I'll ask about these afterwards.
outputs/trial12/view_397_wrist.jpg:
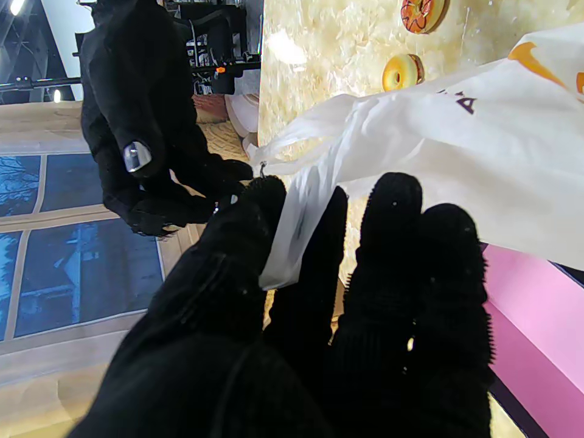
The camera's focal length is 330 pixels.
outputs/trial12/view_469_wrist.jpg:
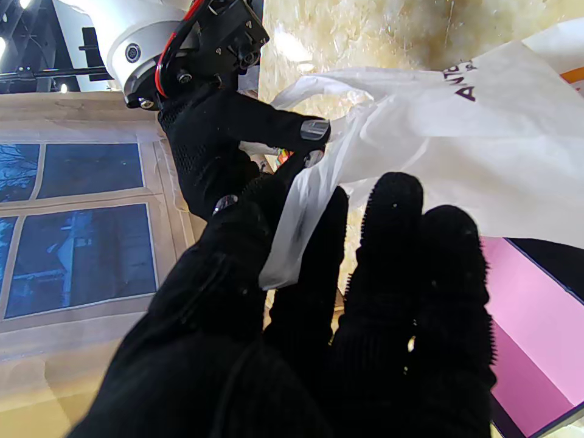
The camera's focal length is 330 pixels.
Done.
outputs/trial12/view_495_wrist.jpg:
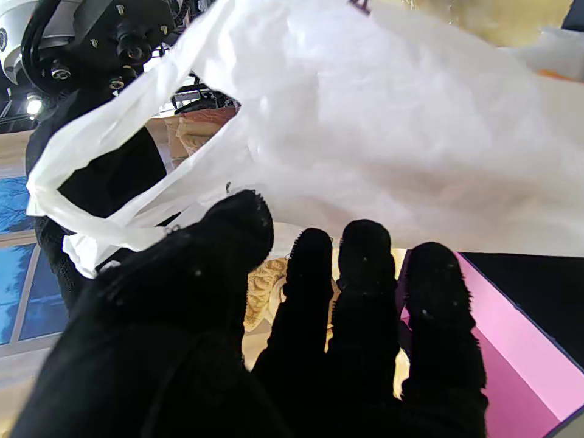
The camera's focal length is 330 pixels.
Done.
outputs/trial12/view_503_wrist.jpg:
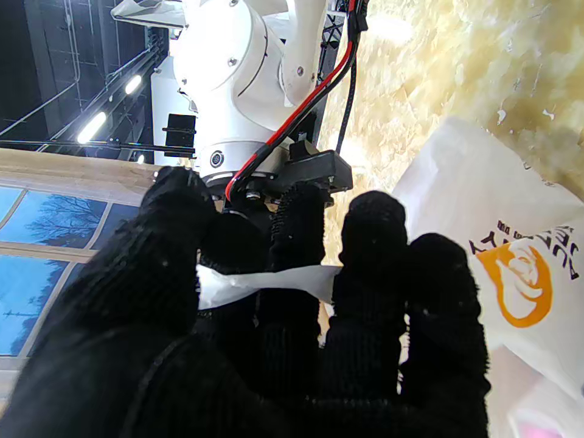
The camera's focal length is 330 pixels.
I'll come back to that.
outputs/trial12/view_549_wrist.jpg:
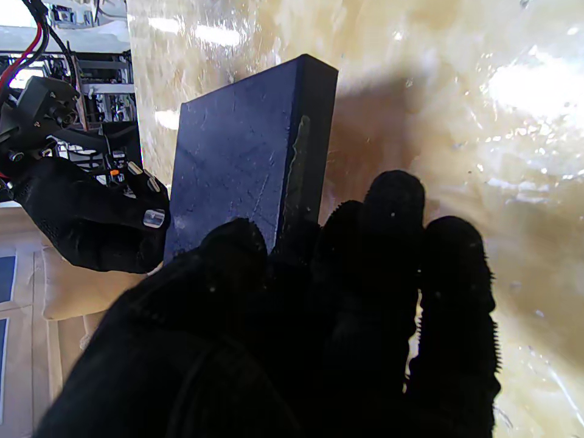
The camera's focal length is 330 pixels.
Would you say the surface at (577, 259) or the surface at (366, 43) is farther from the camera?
The surface at (366, 43).

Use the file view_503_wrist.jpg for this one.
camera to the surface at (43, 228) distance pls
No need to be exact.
74 centimetres.

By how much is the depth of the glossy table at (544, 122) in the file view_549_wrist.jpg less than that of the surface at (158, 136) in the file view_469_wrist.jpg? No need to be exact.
77 centimetres.

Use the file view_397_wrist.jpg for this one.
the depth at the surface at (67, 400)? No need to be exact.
39 centimetres.

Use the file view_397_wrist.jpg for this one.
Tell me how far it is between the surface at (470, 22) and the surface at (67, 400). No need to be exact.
61 centimetres.

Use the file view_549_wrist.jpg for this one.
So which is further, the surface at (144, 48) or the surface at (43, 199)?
The surface at (144, 48).

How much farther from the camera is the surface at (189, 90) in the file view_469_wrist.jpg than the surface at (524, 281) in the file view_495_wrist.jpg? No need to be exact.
6 centimetres.

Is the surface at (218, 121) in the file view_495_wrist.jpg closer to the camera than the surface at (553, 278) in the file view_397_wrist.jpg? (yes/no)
No.

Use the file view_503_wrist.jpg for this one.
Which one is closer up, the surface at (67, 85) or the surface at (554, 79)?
The surface at (554, 79).

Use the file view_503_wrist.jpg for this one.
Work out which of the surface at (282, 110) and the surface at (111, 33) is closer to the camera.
The surface at (282, 110).

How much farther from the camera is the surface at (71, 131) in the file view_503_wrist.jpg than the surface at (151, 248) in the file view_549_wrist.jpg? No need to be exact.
398 centimetres.

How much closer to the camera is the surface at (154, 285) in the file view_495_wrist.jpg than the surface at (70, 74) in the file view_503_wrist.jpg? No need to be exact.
403 centimetres.

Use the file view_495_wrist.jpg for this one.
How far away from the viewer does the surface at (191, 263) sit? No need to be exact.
7 centimetres.

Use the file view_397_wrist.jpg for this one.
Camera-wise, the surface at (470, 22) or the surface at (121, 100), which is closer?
The surface at (121, 100).

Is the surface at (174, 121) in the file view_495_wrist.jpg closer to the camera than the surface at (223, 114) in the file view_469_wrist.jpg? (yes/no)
No.

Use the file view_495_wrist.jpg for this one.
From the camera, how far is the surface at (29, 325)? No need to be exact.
49 centimetres.

